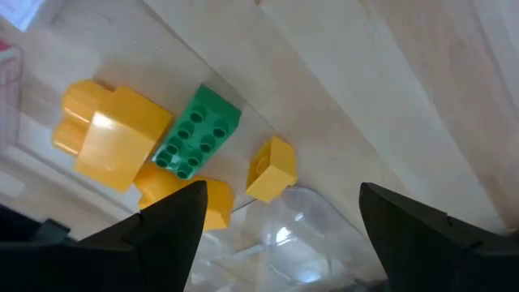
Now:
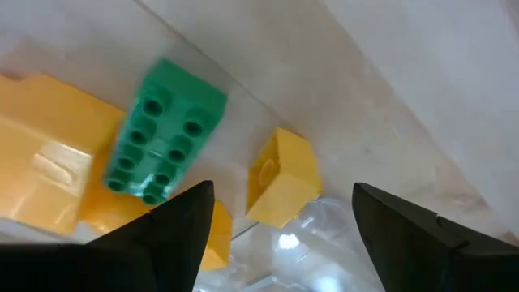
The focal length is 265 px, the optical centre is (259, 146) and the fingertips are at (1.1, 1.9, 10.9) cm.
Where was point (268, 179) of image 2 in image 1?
[262, 169]
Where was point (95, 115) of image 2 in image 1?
[155, 116]
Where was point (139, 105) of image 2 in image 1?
[186, 114]
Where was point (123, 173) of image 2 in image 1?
[168, 155]
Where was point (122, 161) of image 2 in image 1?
[170, 147]
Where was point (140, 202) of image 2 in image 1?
[175, 175]
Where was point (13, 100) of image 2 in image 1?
[111, 104]
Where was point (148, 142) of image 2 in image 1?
[189, 138]
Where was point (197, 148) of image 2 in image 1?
[219, 144]
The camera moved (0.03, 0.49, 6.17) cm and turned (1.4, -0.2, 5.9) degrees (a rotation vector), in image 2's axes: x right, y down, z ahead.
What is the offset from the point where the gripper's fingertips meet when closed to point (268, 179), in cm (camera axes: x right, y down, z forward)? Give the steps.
In image 1: (262, 169)
Lens distortion: small
Corrected for the turn = (262, 169) rotated by (-1.4, 0.2, -5.9) degrees = (266, 175)
Disparity in y = 175 - 179 = -4 px, too small to triangulate
Depth ~ 11.4 cm
Right of the camera = (x - centre x) * depth / focal length = (268 - 259) * 11.4 / 265 = 0.4 cm
Down from the camera = (y - centre y) * depth / focal length = (179 - 146) * 11.4 / 265 = 1.4 cm
Offset = (right, down, depth) - fingertips = (0.4, 1.4, 11.4) - (1.1, 1.9, 10.9) = (-0.7, -0.5, 0.5) cm
Between the fingers? maybe
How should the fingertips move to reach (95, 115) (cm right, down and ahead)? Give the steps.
In image 1: (155, 116)
Lens distortion: small
Corrected for the turn = (155, 116) rotated by (-1.4, 0.2, -5.9) degrees = (154, 133)
Disparity in x = 154 - 95 = 59 px
Pixels from centre = 154 - 259 = -105 px
Depth = (focal length * move right - pixels from centre * move ahead) / disparity = (265 * 0.03 - (-105) * 6.17) / 59 = (7.95 - (-647.85)) / 59 = 655.8 / 59 = 11.1 cm
Right of the camera = (x - centre x) * depth / focal length = (95 - 259) * 11.1 / 265 = -6.9 cm
Down from the camera = (y - centre y) * depth / focal length = (115 - 146) * 11.1 / 265 = -1.3 cm
Offset = (right, down, depth) - fingertips = (-6.9, -1.3, 11.1) - (1.1, 1.9, 10.9) = (-8.0, -3.2, 0.2) cm
Between the fingers? no
